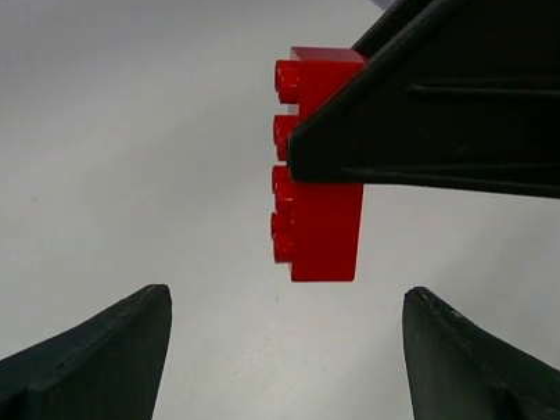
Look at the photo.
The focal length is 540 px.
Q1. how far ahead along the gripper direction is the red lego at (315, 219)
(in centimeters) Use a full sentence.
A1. Measured along the approach axis, the fingertips are short of the red lego at (315, 219) by 1.9 centimeters.

